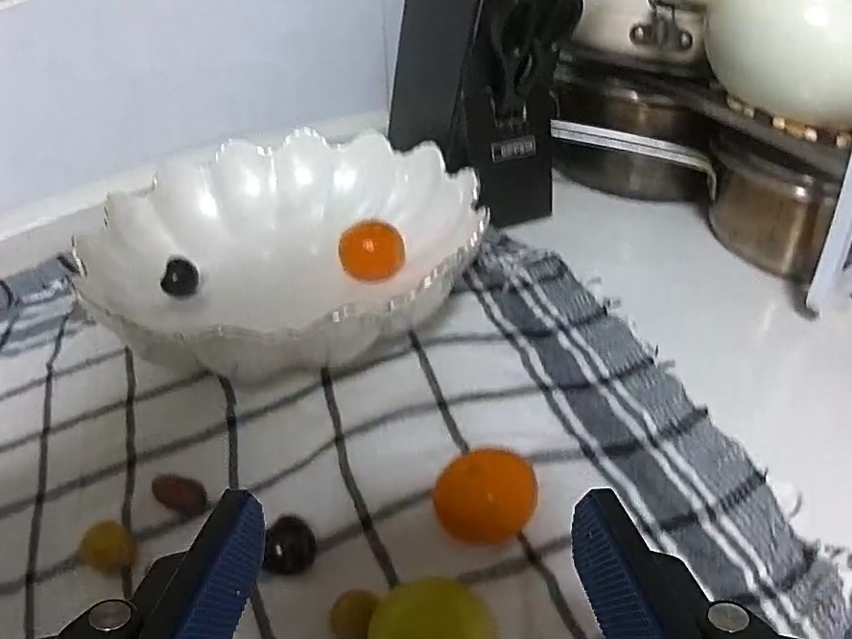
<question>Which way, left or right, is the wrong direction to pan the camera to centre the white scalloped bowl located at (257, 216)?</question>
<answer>Right.</answer>
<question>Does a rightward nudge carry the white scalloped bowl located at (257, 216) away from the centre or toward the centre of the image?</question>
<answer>Toward the centre.</answer>
